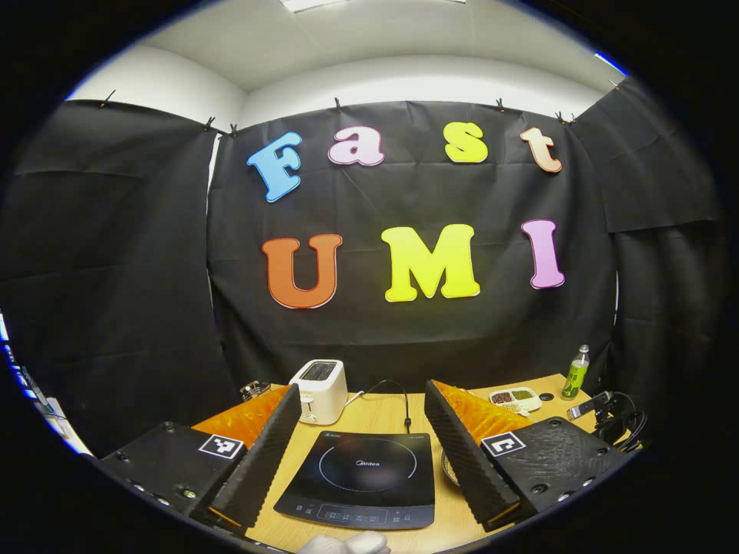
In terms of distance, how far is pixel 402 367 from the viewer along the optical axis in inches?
32.33

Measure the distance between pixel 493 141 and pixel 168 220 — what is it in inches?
53.13

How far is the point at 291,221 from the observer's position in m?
0.875

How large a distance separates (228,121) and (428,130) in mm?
1113

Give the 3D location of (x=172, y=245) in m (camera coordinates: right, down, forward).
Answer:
(-0.734, -0.139, 0.691)

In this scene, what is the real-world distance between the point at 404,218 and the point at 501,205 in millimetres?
385

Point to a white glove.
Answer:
(348, 548)

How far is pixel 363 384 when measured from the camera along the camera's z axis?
0.831 meters

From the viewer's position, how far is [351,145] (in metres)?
0.858

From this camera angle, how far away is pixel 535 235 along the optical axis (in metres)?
0.758

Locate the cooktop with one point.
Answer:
(360, 477)

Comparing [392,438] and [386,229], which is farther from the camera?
[386,229]

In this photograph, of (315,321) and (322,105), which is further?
(322,105)

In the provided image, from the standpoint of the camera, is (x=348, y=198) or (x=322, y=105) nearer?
(x=348, y=198)

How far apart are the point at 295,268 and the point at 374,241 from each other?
1.005 feet

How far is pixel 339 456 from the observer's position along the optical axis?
1.237ft

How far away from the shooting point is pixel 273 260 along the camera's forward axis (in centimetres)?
87.1

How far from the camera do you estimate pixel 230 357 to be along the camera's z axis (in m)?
0.880

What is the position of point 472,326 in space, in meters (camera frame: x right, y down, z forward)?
(0.363, 0.198, 0.799)
